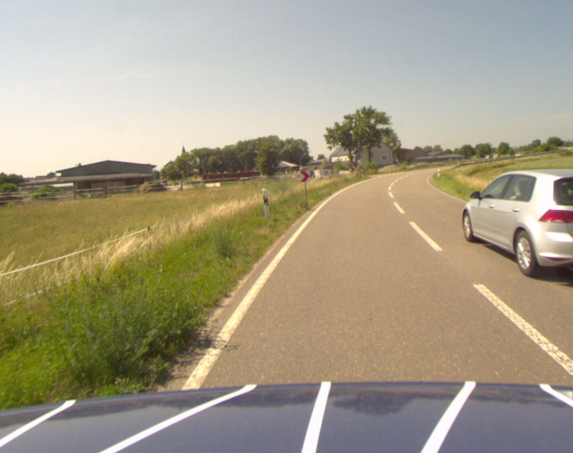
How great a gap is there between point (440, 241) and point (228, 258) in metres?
4.41

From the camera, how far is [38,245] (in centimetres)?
2027

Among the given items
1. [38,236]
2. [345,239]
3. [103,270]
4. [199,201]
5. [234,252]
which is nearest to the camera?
[234,252]

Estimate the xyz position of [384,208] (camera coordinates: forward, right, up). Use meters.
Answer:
(15.35, 3.64, 0.66)

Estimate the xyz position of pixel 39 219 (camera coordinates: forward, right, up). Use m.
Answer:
(35.36, -18.94, 0.72)

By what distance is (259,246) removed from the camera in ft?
30.0

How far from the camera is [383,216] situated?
1314 cm

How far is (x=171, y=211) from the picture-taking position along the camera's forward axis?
3173cm

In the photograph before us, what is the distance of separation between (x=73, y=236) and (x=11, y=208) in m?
33.5

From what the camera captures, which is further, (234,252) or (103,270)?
(103,270)

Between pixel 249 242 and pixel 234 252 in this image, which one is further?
pixel 249 242

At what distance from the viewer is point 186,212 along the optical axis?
28547 mm

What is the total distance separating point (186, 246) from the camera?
9.99 m

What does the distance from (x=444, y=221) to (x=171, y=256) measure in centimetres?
733

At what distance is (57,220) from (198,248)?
2753cm

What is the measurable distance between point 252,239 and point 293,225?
7.01ft

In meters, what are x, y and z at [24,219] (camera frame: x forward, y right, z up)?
(37.11, -21.00, 0.82)

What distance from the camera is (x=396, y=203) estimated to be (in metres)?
16.9

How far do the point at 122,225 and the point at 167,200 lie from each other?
69.8ft

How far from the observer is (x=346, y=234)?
400 inches

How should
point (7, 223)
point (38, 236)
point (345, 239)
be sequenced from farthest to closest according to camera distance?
point (7, 223), point (38, 236), point (345, 239)

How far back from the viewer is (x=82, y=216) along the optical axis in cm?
3500

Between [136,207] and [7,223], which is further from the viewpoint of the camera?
[136,207]
